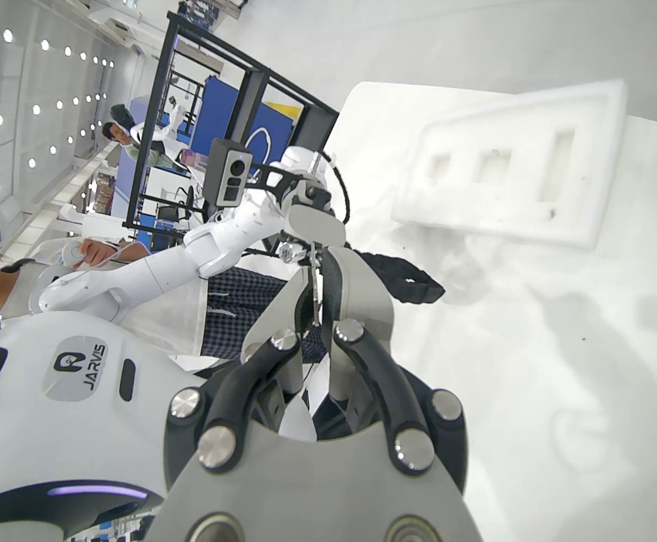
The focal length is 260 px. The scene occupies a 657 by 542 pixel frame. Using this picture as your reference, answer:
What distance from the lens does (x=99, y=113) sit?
4.773 meters

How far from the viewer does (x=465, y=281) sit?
429mm

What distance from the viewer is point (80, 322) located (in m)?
0.373

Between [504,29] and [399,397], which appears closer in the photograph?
[399,397]

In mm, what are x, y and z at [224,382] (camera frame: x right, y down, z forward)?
(-29, 30, 71)

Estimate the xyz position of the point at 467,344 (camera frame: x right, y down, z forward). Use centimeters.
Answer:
(21.9, 11.7, 41.3)

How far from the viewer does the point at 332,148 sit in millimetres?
797

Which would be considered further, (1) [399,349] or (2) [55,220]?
(2) [55,220]

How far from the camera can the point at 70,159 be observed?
15.428ft

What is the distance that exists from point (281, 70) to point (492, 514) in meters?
3.386

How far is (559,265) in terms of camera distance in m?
0.333

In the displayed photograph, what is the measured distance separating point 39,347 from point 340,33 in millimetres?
2566

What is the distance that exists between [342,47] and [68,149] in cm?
588.4

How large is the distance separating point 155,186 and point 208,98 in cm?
234.3

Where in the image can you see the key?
(315, 287)

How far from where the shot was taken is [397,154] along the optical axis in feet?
1.912

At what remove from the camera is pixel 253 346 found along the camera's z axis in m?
0.087

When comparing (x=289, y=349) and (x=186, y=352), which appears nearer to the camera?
(x=289, y=349)
